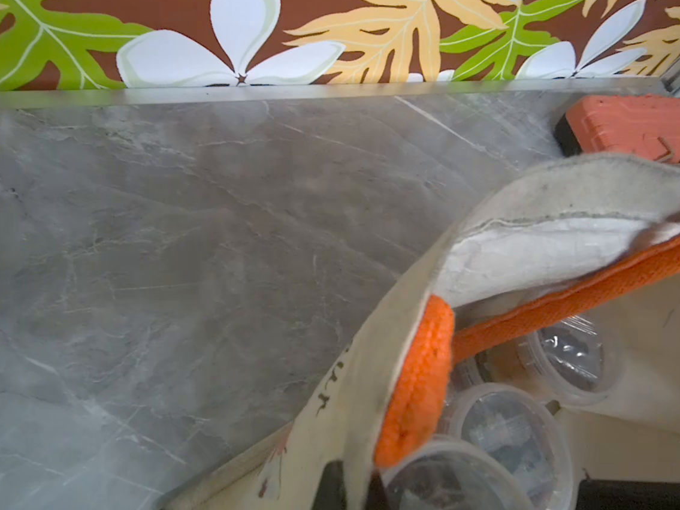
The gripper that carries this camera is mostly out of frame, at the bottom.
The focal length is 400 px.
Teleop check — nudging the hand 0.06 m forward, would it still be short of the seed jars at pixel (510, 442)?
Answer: yes
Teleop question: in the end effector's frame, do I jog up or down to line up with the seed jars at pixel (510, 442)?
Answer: You'd move down.
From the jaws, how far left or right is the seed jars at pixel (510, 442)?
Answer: It comes to 0.084 m right.
